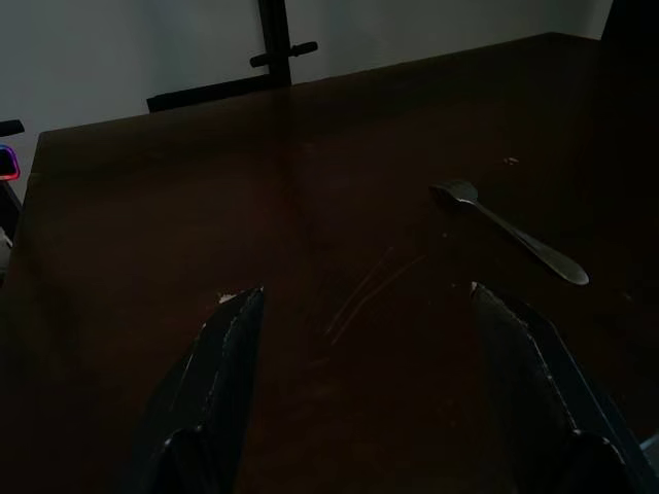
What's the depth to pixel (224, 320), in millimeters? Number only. 93
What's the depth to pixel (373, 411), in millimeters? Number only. 224
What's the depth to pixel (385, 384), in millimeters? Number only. 236
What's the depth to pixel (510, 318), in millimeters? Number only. 94
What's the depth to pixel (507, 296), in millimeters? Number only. 102
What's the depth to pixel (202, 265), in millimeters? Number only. 333
